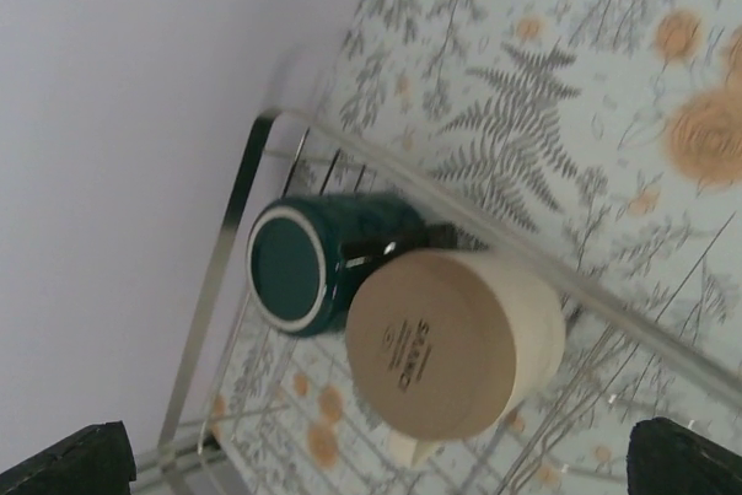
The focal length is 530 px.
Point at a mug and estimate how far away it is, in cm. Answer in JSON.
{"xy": [456, 324], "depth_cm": 23.5}
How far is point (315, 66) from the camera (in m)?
0.411
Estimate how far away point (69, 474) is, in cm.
7.7
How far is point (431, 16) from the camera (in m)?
0.357
